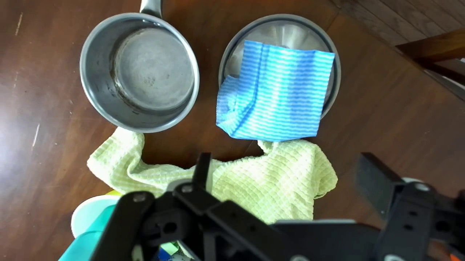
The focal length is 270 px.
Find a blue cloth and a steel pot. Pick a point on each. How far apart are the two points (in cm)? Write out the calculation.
Blue cloth: pixel (285, 94), depth ≈ 37.5 cm
Steel pot: pixel (152, 68), depth ≈ 41.8 cm
Gap in the image plane ≈ 20.5 cm
Depth gap = 41.8 − 37.5 = 4.3 cm
Distance = √(gap in the image plane² + depth gap²) = √(20.5² + 4.3²) = 20.9 cm
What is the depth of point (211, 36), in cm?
40.9
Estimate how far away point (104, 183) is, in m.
0.49
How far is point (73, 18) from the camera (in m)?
0.40
